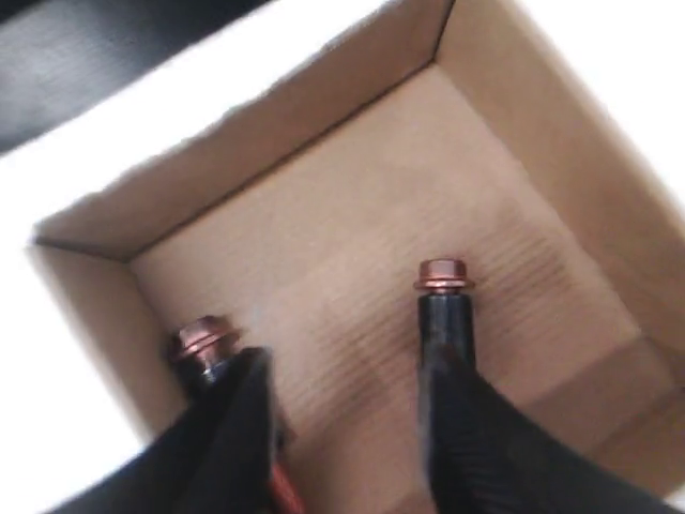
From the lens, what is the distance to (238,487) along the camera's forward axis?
0.08 meters

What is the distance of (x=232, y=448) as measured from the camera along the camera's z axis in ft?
0.26

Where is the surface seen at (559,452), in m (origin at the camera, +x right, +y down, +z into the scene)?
(0.030, 0.030, 0.074)

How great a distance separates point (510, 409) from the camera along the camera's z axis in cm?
8.8

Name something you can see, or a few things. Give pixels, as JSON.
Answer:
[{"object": "cardboard box", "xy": [268, 129]}]

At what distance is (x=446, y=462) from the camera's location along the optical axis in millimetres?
95

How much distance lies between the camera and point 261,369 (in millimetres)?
105

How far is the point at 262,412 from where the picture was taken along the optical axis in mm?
99

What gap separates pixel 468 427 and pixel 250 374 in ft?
0.13

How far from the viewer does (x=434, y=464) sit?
0.10 metres

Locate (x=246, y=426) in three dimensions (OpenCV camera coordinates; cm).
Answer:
(-1.6, 3.2, 8.8)

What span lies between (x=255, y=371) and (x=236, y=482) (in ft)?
0.08

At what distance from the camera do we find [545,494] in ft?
0.21

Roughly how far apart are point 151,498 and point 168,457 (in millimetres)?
10
